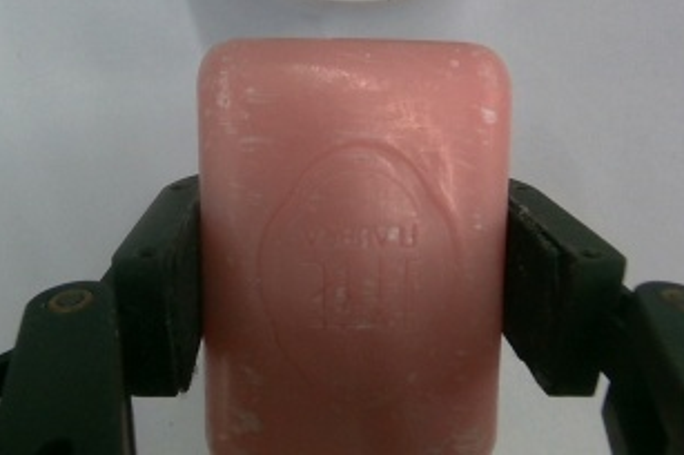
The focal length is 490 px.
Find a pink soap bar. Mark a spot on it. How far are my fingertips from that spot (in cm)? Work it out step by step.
Where the fingertips would meet: at (345, 215), depth ~ 11.2 cm
Pink soap bar: at (355, 128), depth ~ 7.6 cm
Forward = object depth - fingertip depth = 7.6 - 11.2 = -3.6 cm
Right of the fingertips ~ -0.1 cm
Down from the fingertips ~ -1.6 cm
Straight-line distance = sqrt(forward**2 + right**2 + down**2) = sqrt((-3.6)**2 + (-0.1)**2 + (-1.6)**2) = 3.9 cm
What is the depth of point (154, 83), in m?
0.17
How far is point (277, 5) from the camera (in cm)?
16.4
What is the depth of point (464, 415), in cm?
8.2
